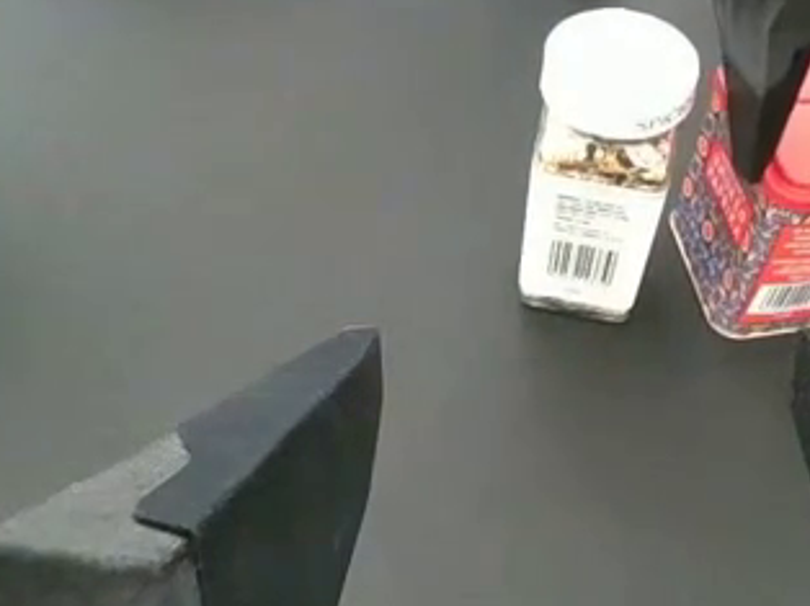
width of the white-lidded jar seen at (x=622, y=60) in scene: 4 centimetres
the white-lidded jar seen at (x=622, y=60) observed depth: 24 centimetres
